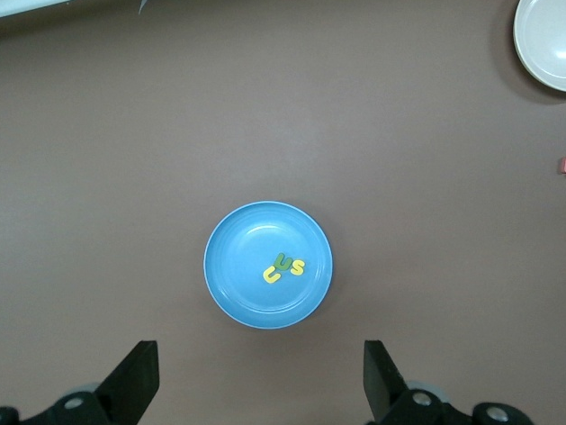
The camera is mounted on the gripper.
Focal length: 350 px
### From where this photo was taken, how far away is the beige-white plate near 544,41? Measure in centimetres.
52.7cm.

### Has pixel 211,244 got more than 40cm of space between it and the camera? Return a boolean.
True

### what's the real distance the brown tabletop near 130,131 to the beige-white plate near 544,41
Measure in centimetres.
65.5cm.

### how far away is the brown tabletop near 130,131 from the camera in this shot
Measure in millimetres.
555mm.

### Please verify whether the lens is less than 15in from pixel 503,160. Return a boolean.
False

